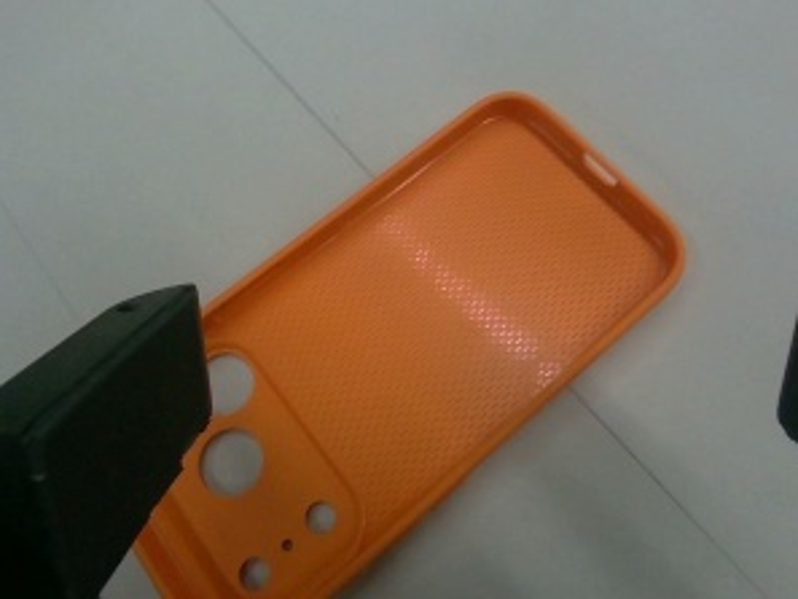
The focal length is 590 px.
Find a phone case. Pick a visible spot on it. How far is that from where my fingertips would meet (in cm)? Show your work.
Where the fingertips would meet: pixel (482, 321), depth: about 11.2 cm
Phone case: pixel (433, 345), depth: about 15.6 cm
Forward = object depth - fingertip depth = 15.6 - 11.2 = 4.4 cm
Right of the fingertips: about -0.9 cm
Down from the fingertips: about 1.0 cm
Total distance = sqrt(forward^2 + right^2 + down^2) = sqrt(4.4^2 + (-0.9)^2 + 1.0^2) = 4.6 cm
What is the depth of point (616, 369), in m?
0.15
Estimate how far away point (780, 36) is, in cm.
18.1
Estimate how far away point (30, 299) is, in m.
0.17
